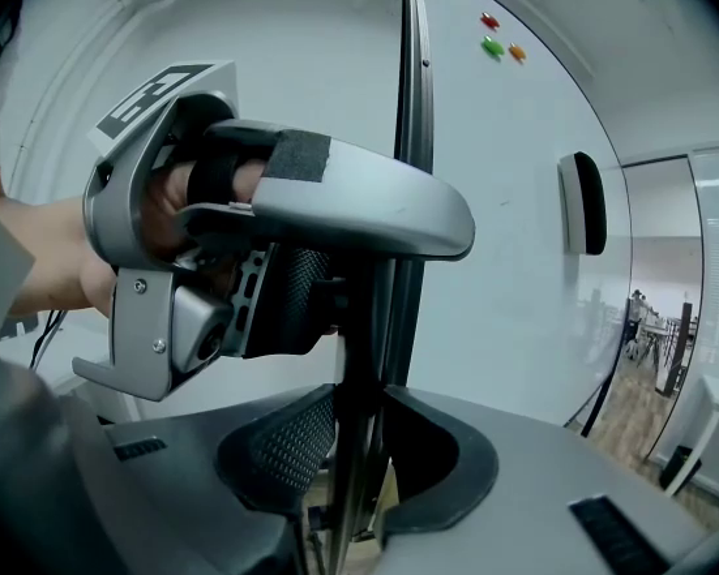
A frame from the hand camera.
Depth of the spot at pixel (360,193) from the viewer?
Options: 4cm | 7cm
7cm
Estimate depth: the spot at pixel (435,402).
Options: 2cm | 8cm | 4cm | 16cm
8cm
How far does the camera sit from the spot at pixel (343,183)?
Options: 52cm | 7cm | 13cm | 27cm
7cm
Depth to the spot at pixel (351,205), please.
Options: 4cm | 7cm | 3cm | 2cm
7cm
Give me the direct distance from the spot at pixel (428,400) to the spot at pixel (343,183).
Options: 92cm | 44cm | 21cm | 10cm
10cm
Could you work out the distance between the spot at pixel (435,402) and the spot at pixel (351,205)?
Options: 9cm | 5cm
9cm
The spot at pixel (385,221): less than 4cm from camera?
Options: Yes | No
No
